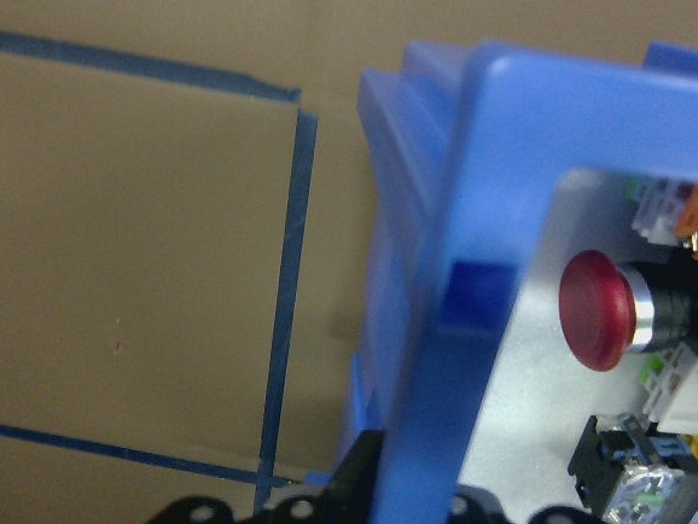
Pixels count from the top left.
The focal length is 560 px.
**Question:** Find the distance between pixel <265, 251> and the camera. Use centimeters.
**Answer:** approx. 29.4 cm

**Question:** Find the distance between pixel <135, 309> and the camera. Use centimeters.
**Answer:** approx. 31.6 cm

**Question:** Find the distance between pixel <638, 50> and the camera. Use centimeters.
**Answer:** approx. 24.1 cm

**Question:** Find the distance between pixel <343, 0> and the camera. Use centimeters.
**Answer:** approx. 24.4 cm

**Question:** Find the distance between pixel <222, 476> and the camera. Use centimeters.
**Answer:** approx. 35.9 cm

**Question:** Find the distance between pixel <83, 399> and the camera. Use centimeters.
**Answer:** approx. 34.5 cm

